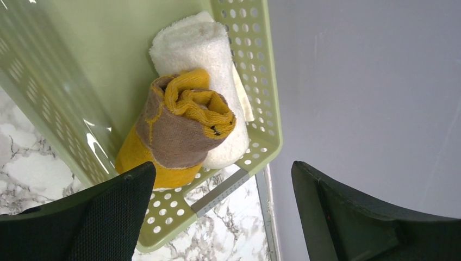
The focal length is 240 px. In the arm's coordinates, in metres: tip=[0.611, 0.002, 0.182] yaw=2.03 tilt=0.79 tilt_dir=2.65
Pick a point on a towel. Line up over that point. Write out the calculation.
Towel: at (186, 122)
Going straight down, the gripper lands at: (183, 136)
Offset right in the picture ≈ 0.003 m
Offset up in the picture ≈ 0.012 m
Picture right, in the arm's axes = (cos(yaw), sin(yaw)) = (cos(2.03), sin(2.03)) = (-0.443, 0.896)
Picture up, in the arm's axes = (-sin(yaw), cos(yaw)) = (-0.896, -0.443)
Move = offset right · picture right + offset up · picture up = 0.003 · (-0.443, 0.896) + 0.012 · (-0.896, -0.443) = (-0.012, -0.003) m
Goal = tip + move = (0.611, 0.002) + (-0.012, -0.003) = (0.599, -0.001) m
Length of the move = √((-0.012)² + (-0.003)²) = 0.012 m
Lined up before the move (within 0.02 m)? 0.012 < 0.02, so yes
